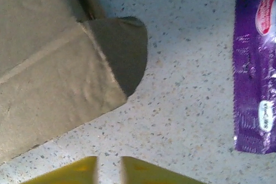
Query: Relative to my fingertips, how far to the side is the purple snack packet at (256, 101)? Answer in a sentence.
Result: Relative to the jaws, the side-to-side position of the purple snack packet at (256, 101) is 115 mm to the right.
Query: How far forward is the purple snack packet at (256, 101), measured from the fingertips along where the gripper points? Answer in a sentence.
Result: The fingertips would draw even with the purple snack packet at (256, 101) after a forward move of 79 mm.
